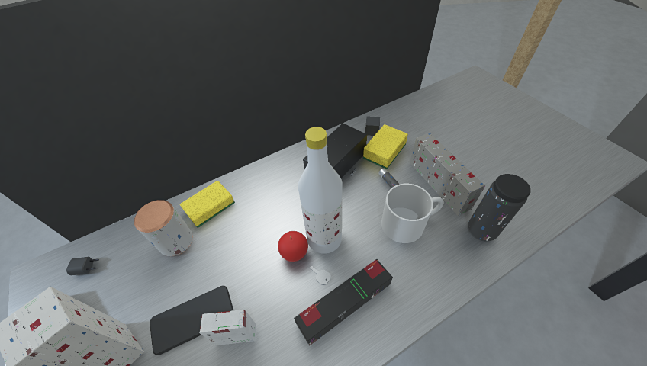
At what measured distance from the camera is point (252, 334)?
53.6 centimetres

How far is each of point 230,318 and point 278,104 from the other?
71.3 cm

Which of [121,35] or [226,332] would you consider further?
[121,35]

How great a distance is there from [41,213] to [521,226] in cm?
121.5

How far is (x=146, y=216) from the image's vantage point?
59.6 centimetres

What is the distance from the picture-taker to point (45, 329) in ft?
1.29

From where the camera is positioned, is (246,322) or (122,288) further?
(122,288)

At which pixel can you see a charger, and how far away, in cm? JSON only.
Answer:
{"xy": [80, 265], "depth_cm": 63.0}

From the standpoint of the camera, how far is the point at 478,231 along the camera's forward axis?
63.6cm

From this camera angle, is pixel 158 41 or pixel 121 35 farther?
pixel 158 41

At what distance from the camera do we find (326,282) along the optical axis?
1.994 feet

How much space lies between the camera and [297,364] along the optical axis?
20.64 inches

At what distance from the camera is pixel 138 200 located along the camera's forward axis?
989mm

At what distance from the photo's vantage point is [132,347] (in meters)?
0.52

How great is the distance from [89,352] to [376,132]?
0.74m

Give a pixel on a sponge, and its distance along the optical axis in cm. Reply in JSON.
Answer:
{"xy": [207, 203], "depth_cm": 70.6}

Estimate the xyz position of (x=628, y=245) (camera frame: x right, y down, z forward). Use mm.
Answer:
(1566, 319, 1591)

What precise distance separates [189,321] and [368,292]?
0.33 m

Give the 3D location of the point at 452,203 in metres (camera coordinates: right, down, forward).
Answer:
(0.289, 0.045, 0.692)

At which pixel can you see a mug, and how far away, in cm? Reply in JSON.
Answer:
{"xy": [409, 208], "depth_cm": 70.3}

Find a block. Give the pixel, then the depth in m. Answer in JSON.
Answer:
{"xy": [372, 125], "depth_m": 0.840}
